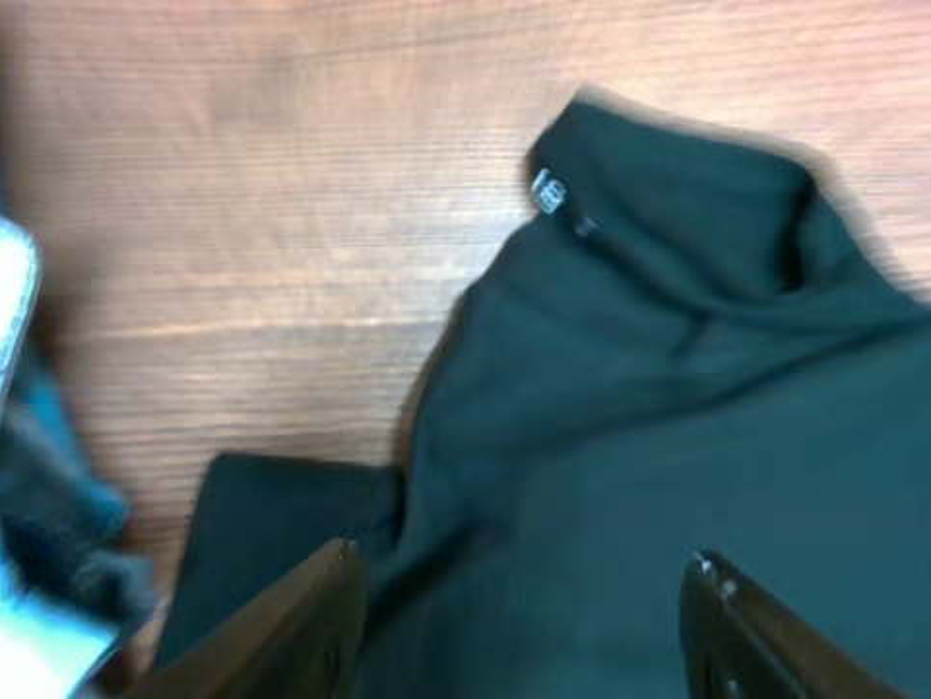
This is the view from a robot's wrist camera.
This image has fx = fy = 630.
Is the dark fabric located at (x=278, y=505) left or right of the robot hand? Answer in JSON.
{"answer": "left"}
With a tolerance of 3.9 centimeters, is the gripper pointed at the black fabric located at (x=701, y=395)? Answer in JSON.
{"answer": false}
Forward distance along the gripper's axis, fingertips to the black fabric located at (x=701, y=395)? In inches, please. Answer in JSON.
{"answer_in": 6.1}
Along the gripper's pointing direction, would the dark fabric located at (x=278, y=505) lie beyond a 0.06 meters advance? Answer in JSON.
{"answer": true}
